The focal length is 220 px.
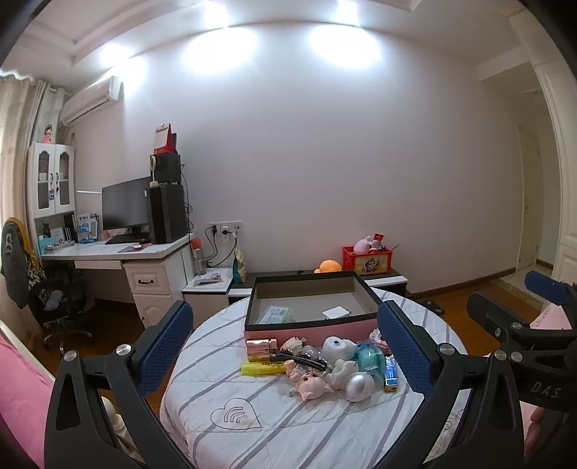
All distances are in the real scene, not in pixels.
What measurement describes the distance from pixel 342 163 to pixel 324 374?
58.33 inches

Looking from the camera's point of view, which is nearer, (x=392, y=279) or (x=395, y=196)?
(x=392, y=279)

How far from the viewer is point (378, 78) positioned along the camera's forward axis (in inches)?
53.79

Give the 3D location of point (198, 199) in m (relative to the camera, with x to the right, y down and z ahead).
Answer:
(-0.618, -0.278, 1.526)

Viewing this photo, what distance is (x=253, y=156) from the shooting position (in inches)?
58.20

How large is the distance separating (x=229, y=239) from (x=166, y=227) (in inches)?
18.79

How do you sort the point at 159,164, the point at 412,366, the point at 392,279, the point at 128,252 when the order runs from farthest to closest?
1. the point at 392,279
2. the point at 159,164
3. the point at 128,252
4. the point at 412,366

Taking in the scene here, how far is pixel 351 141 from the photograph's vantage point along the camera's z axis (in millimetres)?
1474

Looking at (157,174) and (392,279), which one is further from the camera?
(392,279)

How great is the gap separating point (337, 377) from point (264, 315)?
0.215 metres

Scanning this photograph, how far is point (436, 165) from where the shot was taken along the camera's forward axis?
4.967 feet

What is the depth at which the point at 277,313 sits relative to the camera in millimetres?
440

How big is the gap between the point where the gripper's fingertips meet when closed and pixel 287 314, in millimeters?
328

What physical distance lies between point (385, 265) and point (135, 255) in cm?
158.7

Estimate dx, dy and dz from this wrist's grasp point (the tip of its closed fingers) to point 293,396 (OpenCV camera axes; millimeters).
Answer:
(15, 192, 129)

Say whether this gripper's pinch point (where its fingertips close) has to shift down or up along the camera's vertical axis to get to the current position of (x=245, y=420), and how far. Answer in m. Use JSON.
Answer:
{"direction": "down", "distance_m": 0.203}

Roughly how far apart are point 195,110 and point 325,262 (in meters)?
1.453

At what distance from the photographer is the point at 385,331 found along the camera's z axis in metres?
0.094

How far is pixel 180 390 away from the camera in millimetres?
257

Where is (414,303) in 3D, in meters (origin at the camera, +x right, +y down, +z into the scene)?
(0.331, 0.165, 0.473)

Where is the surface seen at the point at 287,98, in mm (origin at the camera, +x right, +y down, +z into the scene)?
(36, -1016, 1400)

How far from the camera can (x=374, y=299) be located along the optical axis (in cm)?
44.3

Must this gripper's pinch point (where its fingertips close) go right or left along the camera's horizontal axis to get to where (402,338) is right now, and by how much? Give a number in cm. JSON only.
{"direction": "right", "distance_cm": 5.0}

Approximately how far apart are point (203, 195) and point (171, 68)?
1.212 m

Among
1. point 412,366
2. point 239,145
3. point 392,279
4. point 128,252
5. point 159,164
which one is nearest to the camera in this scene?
point 412,366

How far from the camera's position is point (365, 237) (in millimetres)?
1613

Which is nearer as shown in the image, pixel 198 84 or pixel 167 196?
pixel 167 196
